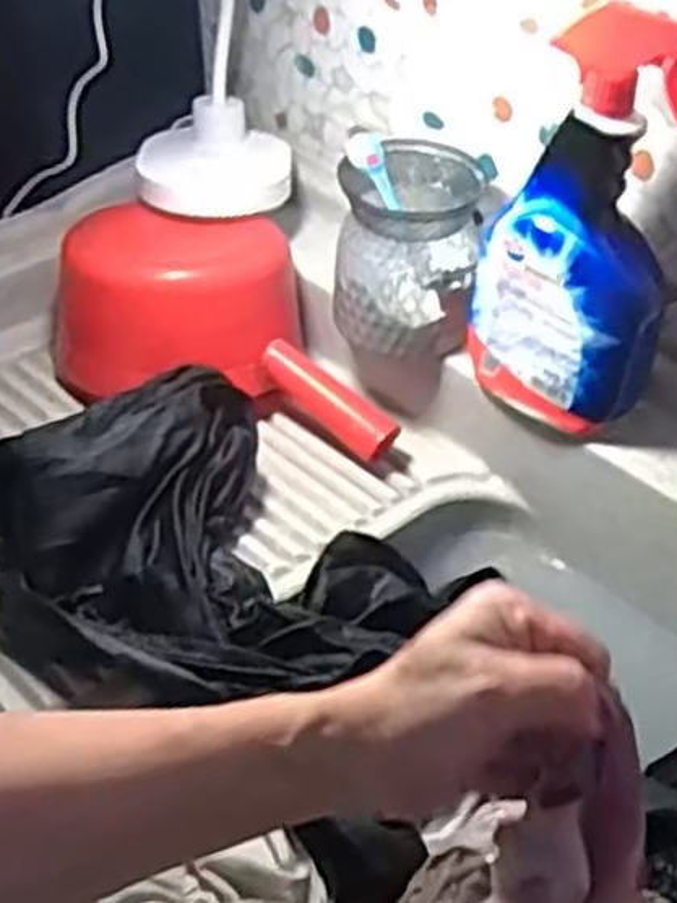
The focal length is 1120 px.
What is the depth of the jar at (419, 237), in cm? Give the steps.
Edge pixels: (406, 137), (406, 358)
Actual span: about 15.8 cm
Span in pixels = 358 - 137 = 221 px
Distance = focal length * actual span / span in pixels = 1120 * 15.8 / 221 = 80.1 cm
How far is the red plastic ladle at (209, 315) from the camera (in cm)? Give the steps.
Edge pixels: (52, 350), (401, 428)
Actual span: about 26.2 cm
Span in pixels = sqrt((401 - 52)^2 + (428 - 350)^2) = 358 px
Distance = focal length * actual span / span in pixels = 1120 * 26.2 / 358 = 82.0 cm
